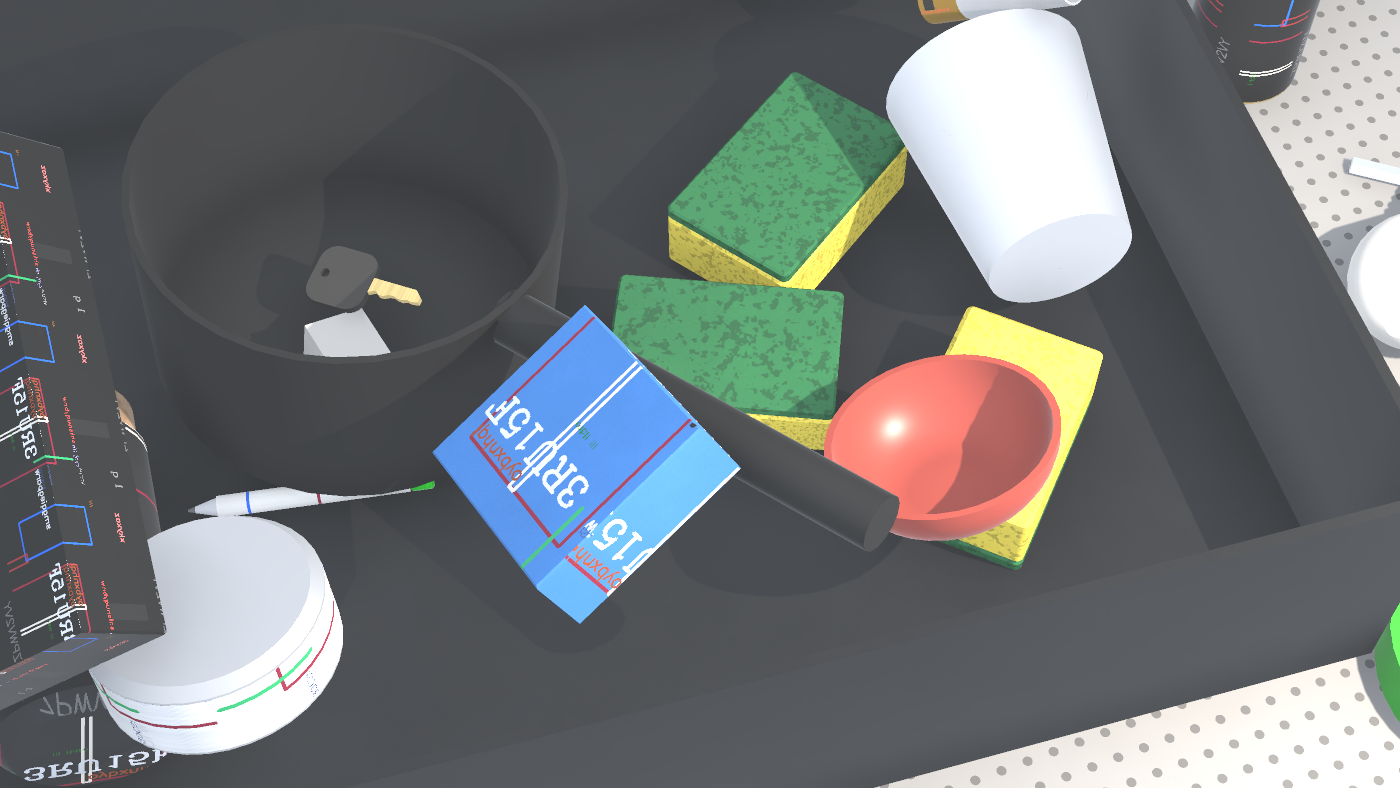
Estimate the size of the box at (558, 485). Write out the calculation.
True size ≈ 7.7 cm
Edge pixels: (501, 542), (662, 386)
Size in the image = √((662 - 501)² + (542 - 386)²) = 224 px
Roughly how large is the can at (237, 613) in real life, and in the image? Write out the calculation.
True size ≈ 8.6 cm
Edge pixels: (175, 752), (278, 523)
Size in the image = √((278 - 175)² + (752 - 523)²) = 251 px
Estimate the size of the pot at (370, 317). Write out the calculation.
True size ≈ 19.2 cm
Edge pixels: (309, 26), (406, 488)
Size in the image = √((406 - 309)² + (488 - 26)²) = 472 px
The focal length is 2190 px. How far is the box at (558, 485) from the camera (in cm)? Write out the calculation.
Distance = focal length × true size / size in the image = 2190 × 7.7 / 224 = 75.3 cm
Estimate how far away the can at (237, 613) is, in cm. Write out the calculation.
Distance = focal length × true size / size in the image = 2190 × 8.6 / 251 = 75.0 cm
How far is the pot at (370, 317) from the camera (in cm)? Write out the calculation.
Distance = focal length × true size / size in the image = 2190 × 19.2 / 472 = 89.1 cm
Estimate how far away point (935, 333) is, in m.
0.93
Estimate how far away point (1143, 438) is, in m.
0.90
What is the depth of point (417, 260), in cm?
93.8
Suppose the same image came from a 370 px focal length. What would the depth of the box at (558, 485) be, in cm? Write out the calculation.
Distance = focal length × true size / size in the image = 370 × 7.7 / 224 = 12.7 cm
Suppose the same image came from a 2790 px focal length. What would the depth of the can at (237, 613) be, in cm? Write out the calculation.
Distance = focal length × true size / size in the image = 2790 × 8.6 / 251 = 95.6 cm
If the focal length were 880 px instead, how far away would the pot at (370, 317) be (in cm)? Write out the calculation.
Distance = focal length × true size / size in the image = 880 × 19.2 / 472 = 35.8 cm
